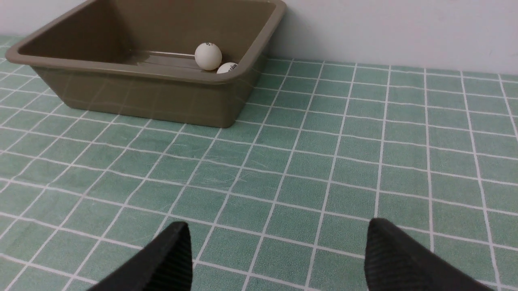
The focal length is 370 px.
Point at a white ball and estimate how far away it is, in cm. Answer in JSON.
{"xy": [207, 53], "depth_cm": 53.8}
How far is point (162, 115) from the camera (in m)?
0.463
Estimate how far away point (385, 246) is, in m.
0.102
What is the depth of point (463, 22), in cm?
48.1
